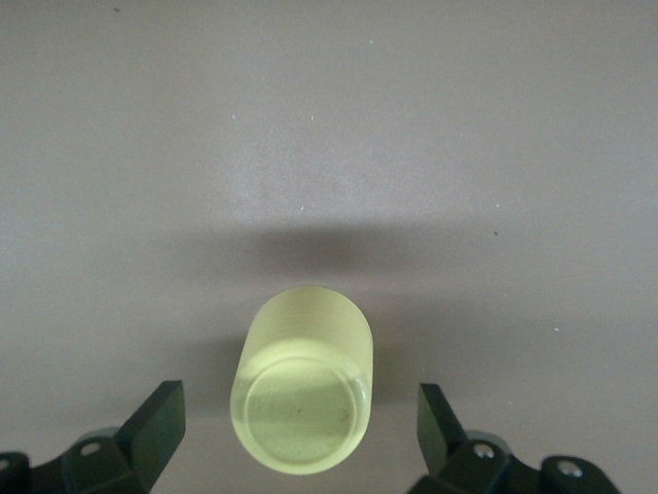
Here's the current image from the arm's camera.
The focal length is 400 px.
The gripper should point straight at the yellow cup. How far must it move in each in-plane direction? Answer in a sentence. The planar move that aligns the end effector with the yellow cup is 0.1 centimetres left and 0.6 centimetres up.
